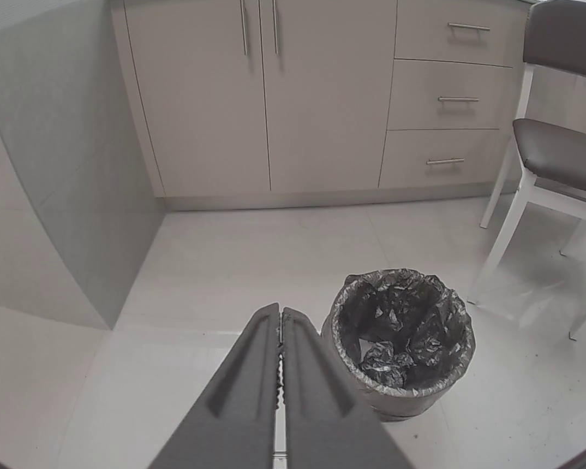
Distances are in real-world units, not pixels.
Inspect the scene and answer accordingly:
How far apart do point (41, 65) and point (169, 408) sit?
2.442ft

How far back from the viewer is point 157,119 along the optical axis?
74.2 centimetres

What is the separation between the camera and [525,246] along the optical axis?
87.2cm

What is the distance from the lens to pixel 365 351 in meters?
0.58

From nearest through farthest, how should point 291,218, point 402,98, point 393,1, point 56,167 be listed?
point 56,167, point 393,1, point 402,98, point 291,218

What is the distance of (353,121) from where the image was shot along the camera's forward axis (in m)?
0.80

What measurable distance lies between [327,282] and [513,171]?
89.9cm

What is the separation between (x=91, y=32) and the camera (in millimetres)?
459

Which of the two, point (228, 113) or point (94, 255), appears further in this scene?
point (228, 113)

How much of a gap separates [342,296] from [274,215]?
595 millimetres

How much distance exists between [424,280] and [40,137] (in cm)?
76.6

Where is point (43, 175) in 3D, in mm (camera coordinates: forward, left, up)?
(409, 471, 85)

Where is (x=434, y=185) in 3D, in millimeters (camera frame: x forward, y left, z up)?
(983, -527, 164)

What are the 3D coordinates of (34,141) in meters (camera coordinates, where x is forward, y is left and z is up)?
(0.372, 0.473, 0.143)

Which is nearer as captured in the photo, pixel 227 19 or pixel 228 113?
pixel 227 19

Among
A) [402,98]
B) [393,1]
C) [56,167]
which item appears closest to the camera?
[56,167]

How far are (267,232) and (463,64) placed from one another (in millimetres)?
846

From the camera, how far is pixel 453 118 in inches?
31.64

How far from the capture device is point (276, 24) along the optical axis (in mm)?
587

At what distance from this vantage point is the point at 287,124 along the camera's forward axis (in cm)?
78.9

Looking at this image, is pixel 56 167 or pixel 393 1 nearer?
pixel 56 167

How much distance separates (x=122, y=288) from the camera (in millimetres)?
726

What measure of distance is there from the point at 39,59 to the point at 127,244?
0.54m
